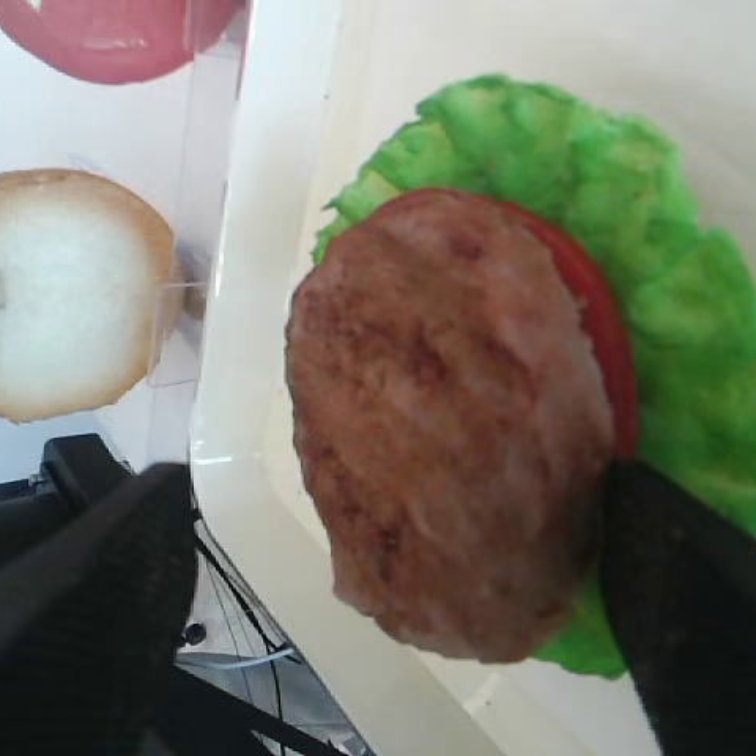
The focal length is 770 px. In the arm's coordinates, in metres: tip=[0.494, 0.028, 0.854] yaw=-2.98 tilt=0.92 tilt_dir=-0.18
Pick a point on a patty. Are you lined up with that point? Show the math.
Patty: at (444, 457)
Spot straight below the gripper: (428, 502)
Error right in the picture ≈ 0.002 m
Error up in the picture ≈ 0.008 m
Picture right, in the arm's axes = (cos(yaw), sin(yaw)) = (cos(-2.98), sin(-2.98)) = (-0.987, -0.161)
Picture up, in the arm's axes = (-sin(yaw), cos(yaw)) = (0.161, -0.987)
Move = error right × picture right + error up × picture up = 0.002 × (-0.987, -0.161) + 0.008 × (0.161, -0.987) = (-0.001, -0.008) m
Goal = tip + move = (0.494, 0.028) + (-0.001, -0.008) = (0.493, 0.020) m
Length of the move = √((-0.001)² + (-0.008)²) = 0.008 m
Lined up (within 0.02 m)? 0.008 < 0.02, so yes
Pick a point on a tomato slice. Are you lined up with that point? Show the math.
Tomato slice: at (602, 322)
Spot straight below the gripper: (428, 502)
Error right in the picture ≈ 0.011 m
Error up in the picture ≈ 0.029 m
Picture right, in the arm's axes = (cos(yaw), sin(yaw)) = (cos(-2.98), sin(-2.98)) = (-0.987, -0.161)
Picture up, in the arm's axes = (-sin(yaw), cos(yaw)) = (0.161, -0.987)
Move = error right × picture right + error up × picture up = 0.011 × (-0.987, -0.161) + 0.029 × (0.161, -0.987) = (-0.006, -0.030) m
Goal = tip + move = (0.494, 0.028) + (-0.006, -0.030) = (0.488, -0.002) m
Length of the move = √((-0.006)² + (-0.030)²) = 0.031 m
Lined up (within 0.02 m)? 0.031 ≥ 0.02, so no
